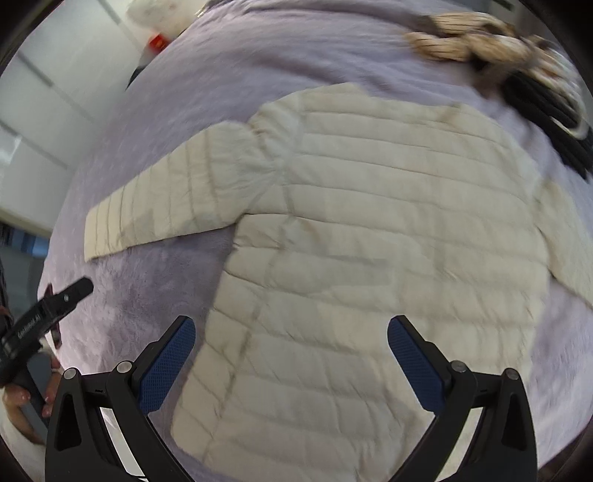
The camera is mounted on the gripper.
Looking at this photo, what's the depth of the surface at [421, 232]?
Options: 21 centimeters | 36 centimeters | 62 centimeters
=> 21 centimeters
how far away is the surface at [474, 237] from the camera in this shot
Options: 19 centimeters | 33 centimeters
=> 19 centimeters
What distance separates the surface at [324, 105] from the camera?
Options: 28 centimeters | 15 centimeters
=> 28 centimeters
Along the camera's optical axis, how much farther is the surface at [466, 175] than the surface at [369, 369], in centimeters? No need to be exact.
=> 3 centimeters
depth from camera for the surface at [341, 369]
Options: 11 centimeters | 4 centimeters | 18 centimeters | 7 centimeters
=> 18 centimeters
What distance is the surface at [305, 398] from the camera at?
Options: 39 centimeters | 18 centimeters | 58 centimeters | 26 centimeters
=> 18 centimeters
